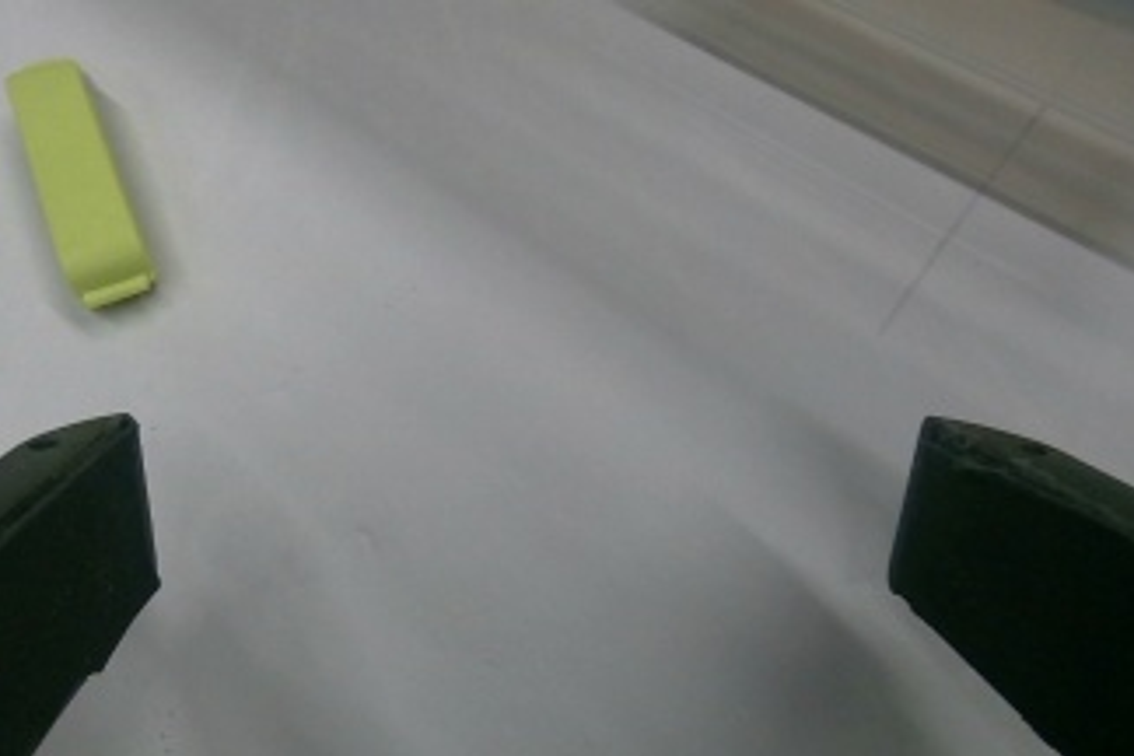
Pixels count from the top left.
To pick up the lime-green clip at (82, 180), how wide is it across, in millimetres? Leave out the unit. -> 14
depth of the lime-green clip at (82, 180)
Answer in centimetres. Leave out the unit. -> 12.7
